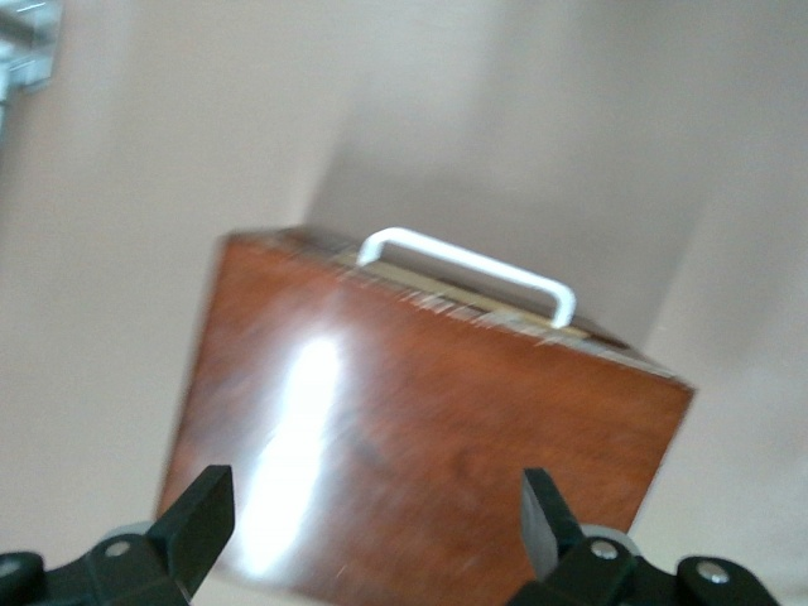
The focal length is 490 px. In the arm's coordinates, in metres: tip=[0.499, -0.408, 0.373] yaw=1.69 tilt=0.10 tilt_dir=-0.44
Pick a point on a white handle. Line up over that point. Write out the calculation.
White handle: at (408, 239)
Going straight down, the gripper lands at: (406, 354)
Gap right in the picture ≈ -0.001 m
Gap up in the picture ≈ 0.077 m
Picture right, in the arm's axes = (cos(yaw), sin(yaw)) = (cos(1.69), sin(1.69)) = (-0.119, 0.993)
Picture up, in the arm's axes = (-sin(yaw), cos(yaw)) = (-0.993, -0.119)
Move = gap right * picture right + gap up * picture up = -0.001 * (-0.119, 0.993) + 0.077 * (-0.993, -0.119) = (-0.076, -0.010) m
Goal = tip + move = (0.499, -0.408) + (-0.076, -0.010) = (0.423, -0.418) m
Length of the move = sqrt((-0.076)^2 + (-0.010)^2) = 0.077 m
Lined up already (within 0.02 m)? 0.077 >= 0.02, so no
